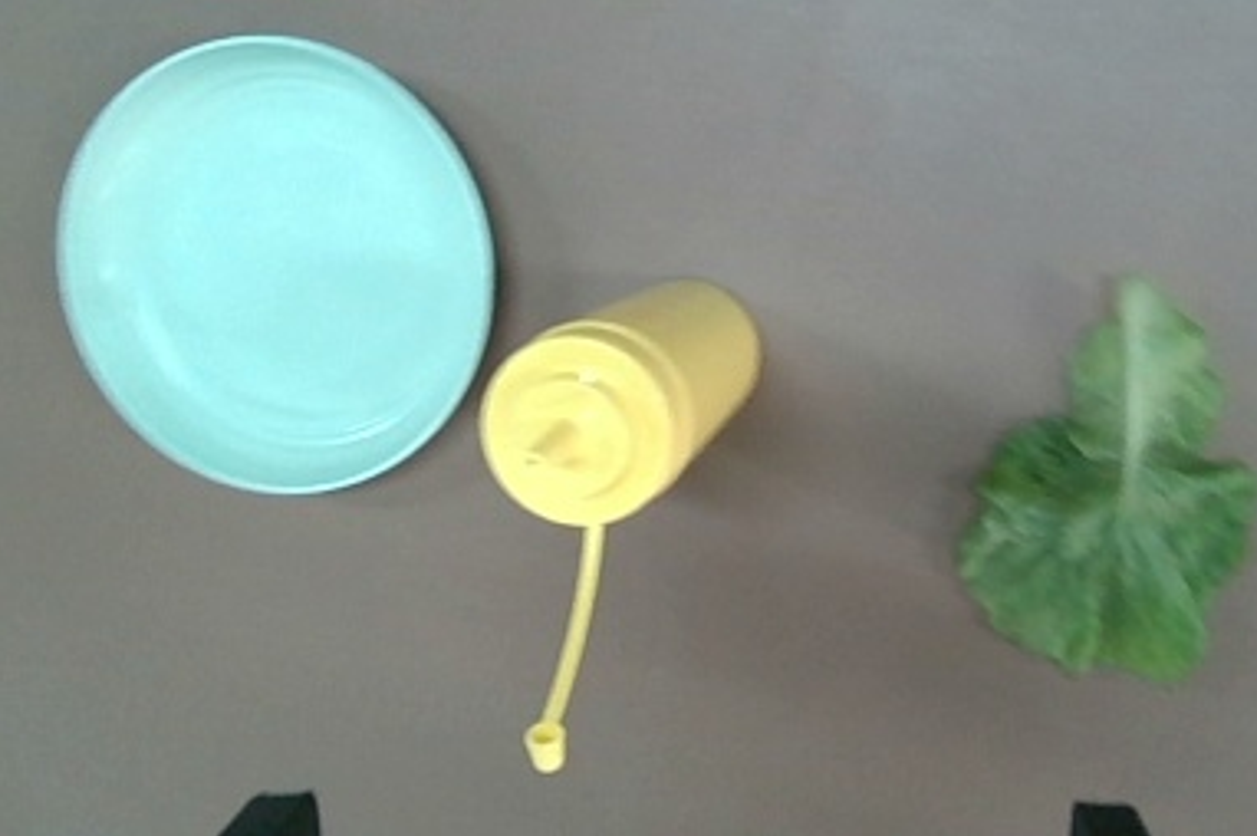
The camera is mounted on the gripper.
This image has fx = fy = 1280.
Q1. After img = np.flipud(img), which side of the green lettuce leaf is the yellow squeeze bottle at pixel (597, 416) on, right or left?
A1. left

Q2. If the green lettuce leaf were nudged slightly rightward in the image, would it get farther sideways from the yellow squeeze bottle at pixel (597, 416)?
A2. yes

